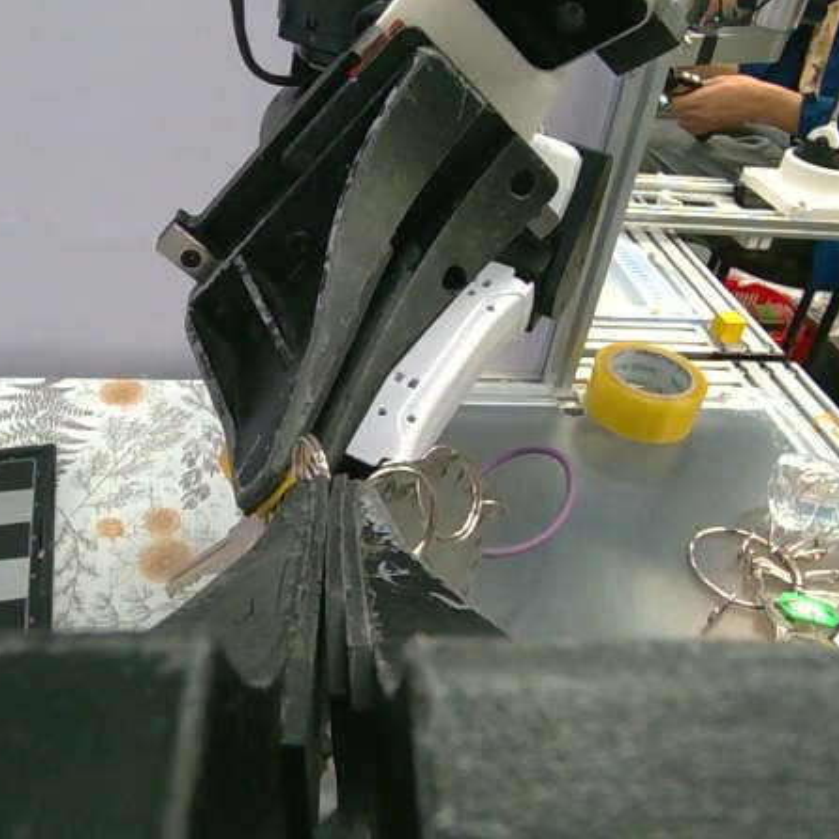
- For someone looking through this camera's viewfinder, is the tape roll on their right or left?
= right
- Suppose the tape roll gets nudged to the right in the picture; would it end up more centred?
= no
